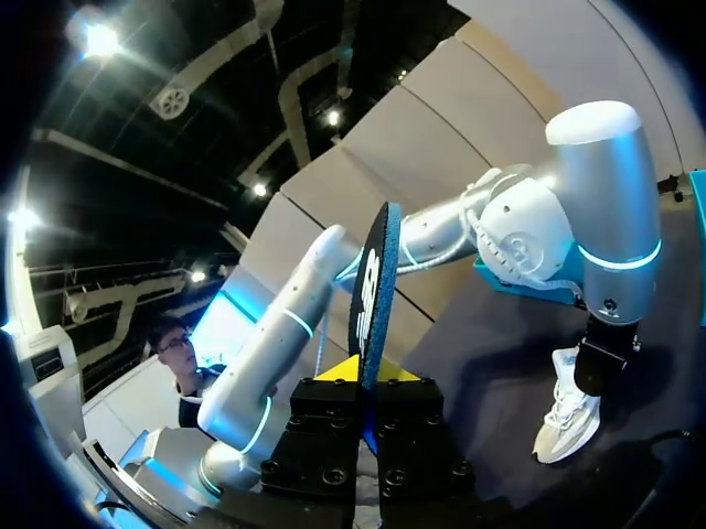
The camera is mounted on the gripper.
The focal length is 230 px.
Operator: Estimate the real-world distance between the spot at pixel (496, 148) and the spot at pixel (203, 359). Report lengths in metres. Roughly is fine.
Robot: 3.3m
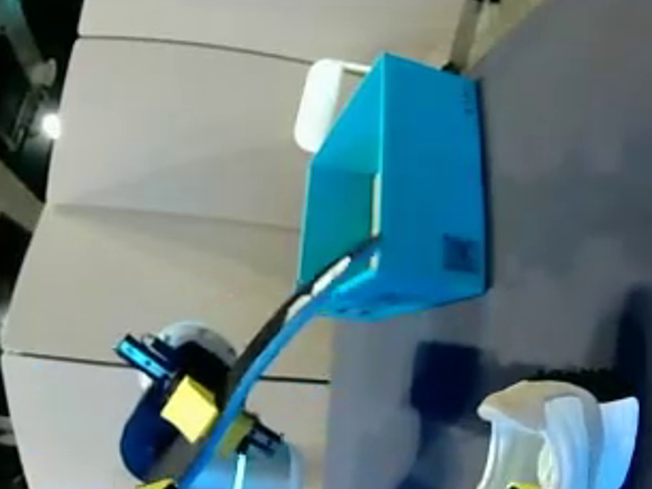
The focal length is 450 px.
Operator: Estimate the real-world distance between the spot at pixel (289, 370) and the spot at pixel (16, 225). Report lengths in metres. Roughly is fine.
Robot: 5.4m
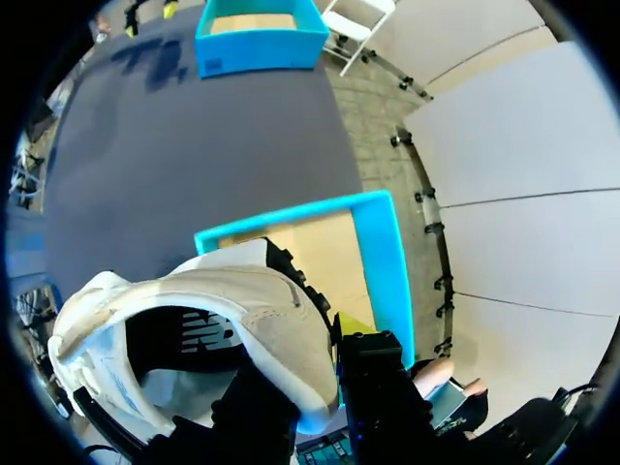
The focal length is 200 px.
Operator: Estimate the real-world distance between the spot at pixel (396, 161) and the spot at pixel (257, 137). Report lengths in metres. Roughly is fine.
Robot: 1.4m
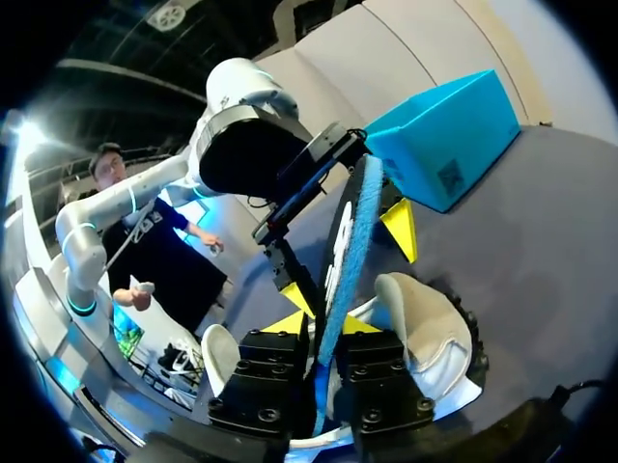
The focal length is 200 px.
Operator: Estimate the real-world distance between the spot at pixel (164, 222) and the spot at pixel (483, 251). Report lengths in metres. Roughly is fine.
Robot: 1.1m
